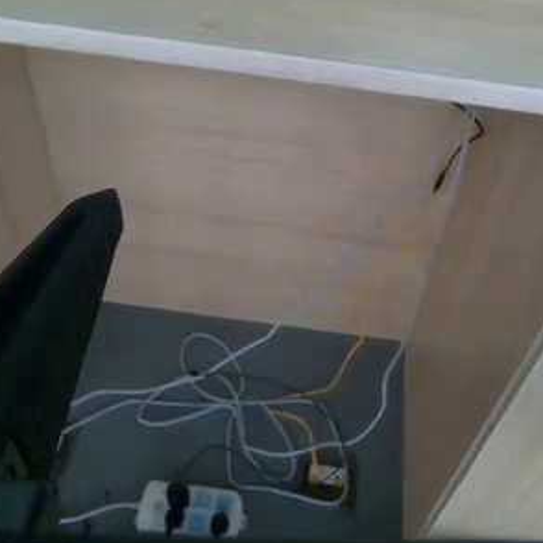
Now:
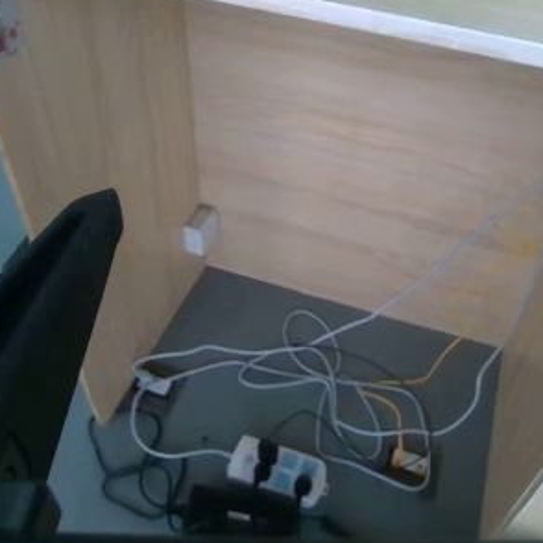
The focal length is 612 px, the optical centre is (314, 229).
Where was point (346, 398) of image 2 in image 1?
[254, 420]
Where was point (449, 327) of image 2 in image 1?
[349, 329]
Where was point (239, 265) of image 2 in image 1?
[123, 295]
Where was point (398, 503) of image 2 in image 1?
[319, 521]
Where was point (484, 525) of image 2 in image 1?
[407, 529]
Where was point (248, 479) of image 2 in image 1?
[160, 528]
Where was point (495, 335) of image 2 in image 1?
[396, 331]
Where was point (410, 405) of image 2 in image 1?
[321, 417]
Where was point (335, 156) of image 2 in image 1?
[208, 173]
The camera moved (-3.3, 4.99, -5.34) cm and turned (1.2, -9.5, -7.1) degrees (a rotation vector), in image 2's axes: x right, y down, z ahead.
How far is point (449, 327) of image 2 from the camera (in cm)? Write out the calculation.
Match in image 1: (349, 329)
Lens distortion: small
With the camera's turn undone = (349, 329) rotated by (-1.2, 9.5, 7.1) degrees = (439, 355)
Parallax in y = 355 - 327 = 28 px
Pixels from centre = 355 - 229 = 126 px
Depth = (focal length * move down - pixels from centre * move ahead) / parallax = (612 * 4.99 - 126 * (-5.34)) / 28 = (3053.88 - (-672.84)) / 28 = 3726.72 / 28 = 133.1 cm
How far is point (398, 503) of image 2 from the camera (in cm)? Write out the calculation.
Match in image 1: (319, 521)
Lens distortion: small
With the camera's turn undone = (319, 521) rotated by (-1.2, 9.5, 7.1) degrees = (384, 545)
Parallax in y = 545 - 503 = 42 px
Pixels from centre = 545 - 229 = 316 px
Depth = (focal length * move down - pixels from centre * move ahead) / parallax = (612 * 4.99 - 316 * (-5.34)) / 42 = (3053.88 - (-1687.44)) / 42 = 4741.32 / 42 = 112.9 cm
